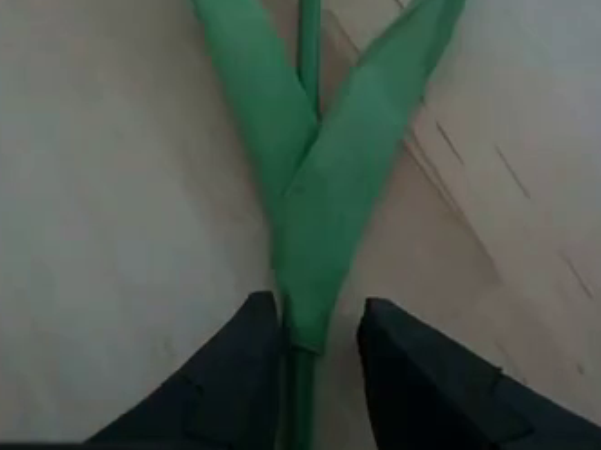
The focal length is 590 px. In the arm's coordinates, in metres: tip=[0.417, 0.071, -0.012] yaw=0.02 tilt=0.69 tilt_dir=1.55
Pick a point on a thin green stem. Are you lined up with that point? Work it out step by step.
Thin green stem: pixel (301, 418)
Going straight down, the gripper lands at: (324, 320)
Gap right in the picture ≈ -0.004 m
Gap up in the picture ≈ -0.017 m
Picture right, in the arm's axes = (cos(yaw), sin(yaw)) = (cos(0.02), sin(0.02)) = (1.000, 0.020)
Picture up, in the arm's axes = (-sin(yaw), cos(yaw)) = (-0.020, 1.000)
Move = gap right × picture right + gap up × picture up = -0.004 × (1.000, 0.020) + (-0.017) × (-0.020, 1.000) = (-0.004, -0.017) m
Goal = tip + move = (0.417, 0.071) + (-0.004, -0.017) = (0.413, 0.054) m
Distance to move = √((-0.004)² + (-0.017)²) = 0.017 m
Lined up (within 0.02 m)? 0.017 < 0.02, so yes
